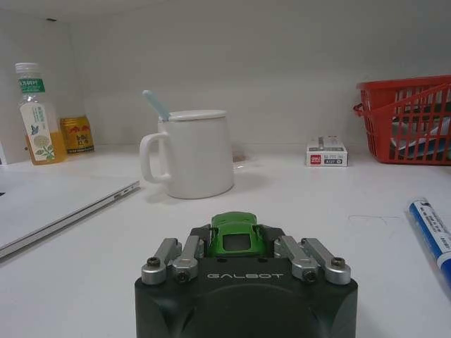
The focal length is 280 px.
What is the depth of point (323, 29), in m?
0.515
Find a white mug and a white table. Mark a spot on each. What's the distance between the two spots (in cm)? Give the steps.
White mug: pixel (191, 153), depth ≈ 30.4 cm
White table: pixel (331, 225), depth ≈ 23.6 cm
Offset in the image plane ≈ 14.4 cm
Depth offset = 30.4 − 23.6 = 6.8 cm
Distance = √(offset in the image plane² + depth offset²) = √(14.4² + 6.8²) = 15.9 cm
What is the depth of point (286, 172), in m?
0.395
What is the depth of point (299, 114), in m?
0.573
